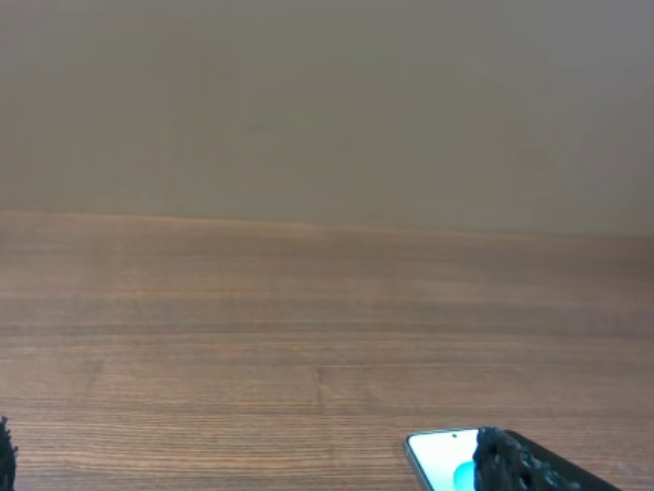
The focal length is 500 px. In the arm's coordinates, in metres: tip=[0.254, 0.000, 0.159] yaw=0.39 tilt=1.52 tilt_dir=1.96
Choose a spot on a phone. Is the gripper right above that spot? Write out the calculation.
Phone: at (439, 448)
Going straight down, the gripper lands: below the picture
Error right in the picture ≈ 0.128 m
Error up in the picture ≈ 0.153 m
Picture right, in the arm's axes = (cos(yaw), sin(yaw)) = (cos(0.39), sin(0.39)) = (0.925, 0.380)
Picture up, in the arm's axes = (-sin(yaw), cos(yaw)) = (-0.380, 0.925)
Move = error right · picture right + error up · picture up = 0.128 · (0.925, 0.380) + 0.153 · (-0.380, 0.925) = (0.060, 0.190) m
Target = tip + move = (0.254, 0.000) + (0.060, 0.190) = (0.314, 0.190) m
Length of the move = √(0.060² + 0.190²) = 0.199 m
Lined up (within 0.02 m)? 0.199 ≥ 0.02, so no
